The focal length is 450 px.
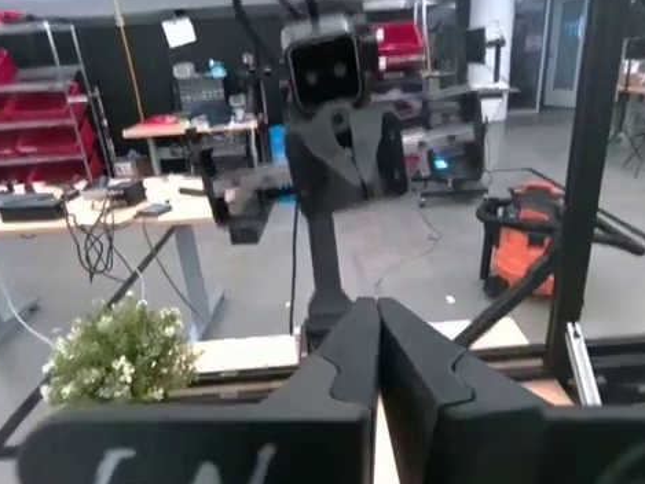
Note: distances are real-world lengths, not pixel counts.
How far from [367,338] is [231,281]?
299.1 cm

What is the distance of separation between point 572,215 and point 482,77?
347.7 centimetres

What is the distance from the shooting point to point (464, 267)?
114.43 inches

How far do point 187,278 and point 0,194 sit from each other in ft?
3.248

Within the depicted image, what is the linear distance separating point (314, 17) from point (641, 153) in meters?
5.715

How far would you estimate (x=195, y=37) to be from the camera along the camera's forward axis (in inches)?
179.31

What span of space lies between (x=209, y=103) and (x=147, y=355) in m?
4.430

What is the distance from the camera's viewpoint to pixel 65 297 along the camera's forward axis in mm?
2944

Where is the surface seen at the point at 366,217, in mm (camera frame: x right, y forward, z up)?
(385, 3863, 208)

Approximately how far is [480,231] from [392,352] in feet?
11.670

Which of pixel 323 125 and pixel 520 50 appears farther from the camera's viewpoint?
pixel 520 50

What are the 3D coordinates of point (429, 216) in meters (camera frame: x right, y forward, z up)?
(0.920, 3.785, 0.217)

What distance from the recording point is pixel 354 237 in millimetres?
3505

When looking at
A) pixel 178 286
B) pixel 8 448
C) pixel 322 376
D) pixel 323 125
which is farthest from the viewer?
pixel 178 286

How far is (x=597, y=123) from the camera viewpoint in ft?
1.771

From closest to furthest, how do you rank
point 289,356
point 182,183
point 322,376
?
point 322,376 → point 289,356 → point 182,183

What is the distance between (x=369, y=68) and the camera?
11.32 inches

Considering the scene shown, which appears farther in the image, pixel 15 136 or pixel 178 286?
pixel 15 136

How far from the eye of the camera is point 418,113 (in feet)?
0.956

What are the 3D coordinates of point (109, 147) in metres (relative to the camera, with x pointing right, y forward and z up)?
(-2.200, 4.663, 0.974)

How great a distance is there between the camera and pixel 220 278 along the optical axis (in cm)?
305.3

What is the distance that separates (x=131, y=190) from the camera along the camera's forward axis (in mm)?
2051

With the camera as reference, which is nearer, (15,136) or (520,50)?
(15,136)
